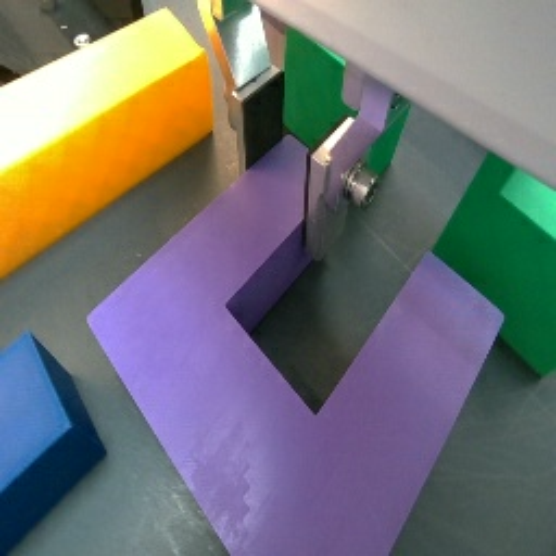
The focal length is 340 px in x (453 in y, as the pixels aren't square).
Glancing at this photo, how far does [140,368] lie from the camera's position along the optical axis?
4.46 inches

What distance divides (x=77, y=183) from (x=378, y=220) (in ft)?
0.472

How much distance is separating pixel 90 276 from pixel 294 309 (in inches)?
3.62

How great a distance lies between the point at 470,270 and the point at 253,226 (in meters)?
0.095

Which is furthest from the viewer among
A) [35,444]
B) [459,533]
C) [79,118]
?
[79,118]

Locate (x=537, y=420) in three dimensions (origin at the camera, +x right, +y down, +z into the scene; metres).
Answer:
(0.108, 0.043, 0.136)

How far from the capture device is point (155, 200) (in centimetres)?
17.0

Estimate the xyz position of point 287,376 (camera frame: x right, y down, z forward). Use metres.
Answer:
(0.006, 0.030, 0.138)

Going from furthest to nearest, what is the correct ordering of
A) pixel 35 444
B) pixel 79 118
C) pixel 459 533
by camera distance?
1. pixel 79 118
2. pixel 459 533
3. pixel 35 444

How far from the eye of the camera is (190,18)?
240 millimetres

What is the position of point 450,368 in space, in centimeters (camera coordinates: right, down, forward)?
(6.0, 2.3, 11.3)

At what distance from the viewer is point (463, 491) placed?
0.123m

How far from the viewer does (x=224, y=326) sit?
4.71 inches

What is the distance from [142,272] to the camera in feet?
0.428

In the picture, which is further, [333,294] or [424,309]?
[333,294]

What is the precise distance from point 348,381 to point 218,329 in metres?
0.046

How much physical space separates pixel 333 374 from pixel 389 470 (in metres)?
0.043

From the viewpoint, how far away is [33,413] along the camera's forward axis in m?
0.097

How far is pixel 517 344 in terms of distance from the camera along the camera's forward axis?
0.473 feet

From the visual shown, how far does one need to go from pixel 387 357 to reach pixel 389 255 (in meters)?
0.060

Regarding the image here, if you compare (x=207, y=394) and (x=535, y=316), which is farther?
(x=535, y=316)

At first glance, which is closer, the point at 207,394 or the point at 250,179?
the point at 207,394

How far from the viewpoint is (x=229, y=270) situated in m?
0.130
